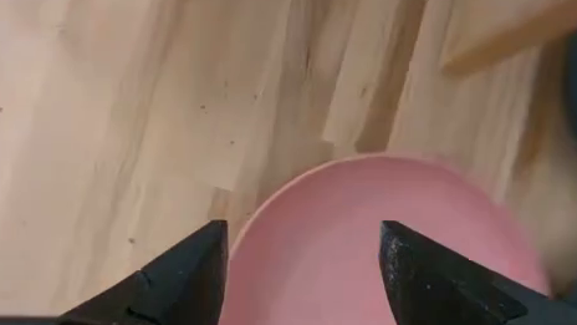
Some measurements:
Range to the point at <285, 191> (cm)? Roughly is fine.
approx. 25 cm

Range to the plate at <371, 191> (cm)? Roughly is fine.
approx. 27 cm

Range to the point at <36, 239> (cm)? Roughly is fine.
approx. 25 cm

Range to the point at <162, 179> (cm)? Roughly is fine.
approx. 26 cm

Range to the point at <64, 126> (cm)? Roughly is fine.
approx. 25 cm

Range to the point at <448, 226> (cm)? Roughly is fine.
approx. 28 cm

